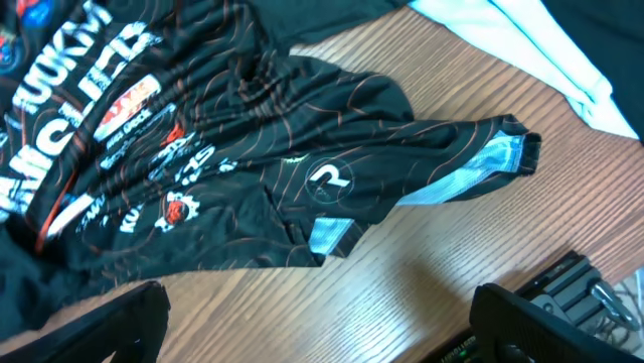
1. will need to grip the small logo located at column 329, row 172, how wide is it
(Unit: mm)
43 mm.
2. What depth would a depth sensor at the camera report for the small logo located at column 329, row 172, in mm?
308 mm.
